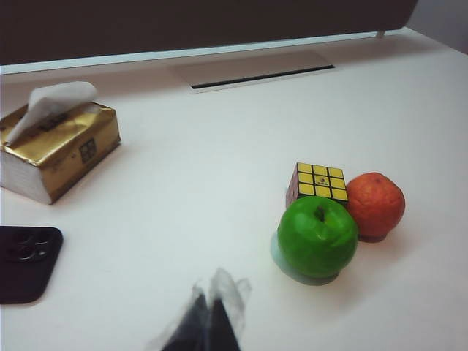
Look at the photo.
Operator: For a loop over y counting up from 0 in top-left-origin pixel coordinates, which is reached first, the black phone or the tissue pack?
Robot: the tissue pack
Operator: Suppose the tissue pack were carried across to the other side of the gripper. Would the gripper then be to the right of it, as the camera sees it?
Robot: no
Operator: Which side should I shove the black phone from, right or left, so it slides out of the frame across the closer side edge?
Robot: right
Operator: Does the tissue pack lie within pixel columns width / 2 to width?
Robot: no
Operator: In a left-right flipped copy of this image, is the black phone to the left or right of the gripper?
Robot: right
